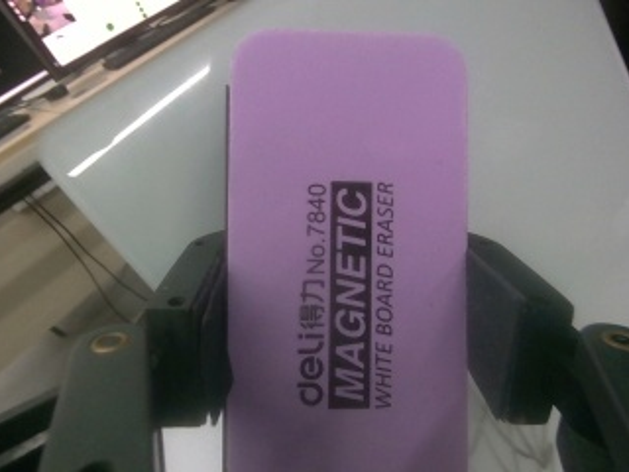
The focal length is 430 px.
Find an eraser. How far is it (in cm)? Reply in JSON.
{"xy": [346, 199], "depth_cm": 8.5}
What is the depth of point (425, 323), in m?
0.09
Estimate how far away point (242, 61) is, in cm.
8.3
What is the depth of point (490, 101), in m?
0.16
